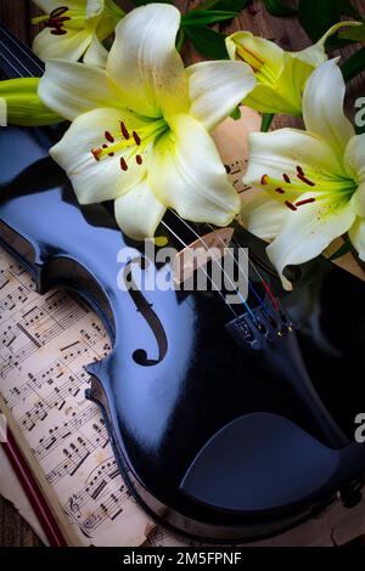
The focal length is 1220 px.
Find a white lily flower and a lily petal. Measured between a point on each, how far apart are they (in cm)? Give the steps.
White lily flower: at (279, 69), depth ≈ 82.7 cm
Lily petal: at (192, 174), depth ≈ 82.0 cm
Offset across the image ≈ 9.2 cm
Depth offset = 82.7 − 82.0 = 0.7 cm
Total distance = √(offset across the image² + depth offset²) = √(9.2² + 0.7²) = 9.2 cm
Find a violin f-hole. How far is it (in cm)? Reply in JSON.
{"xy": [146, 315], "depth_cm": 88.5}
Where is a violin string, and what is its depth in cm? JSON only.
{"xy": [218, 264], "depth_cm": 89.0}
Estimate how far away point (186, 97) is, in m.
0.833
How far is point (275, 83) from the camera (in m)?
0.831
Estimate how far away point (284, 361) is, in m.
0.843
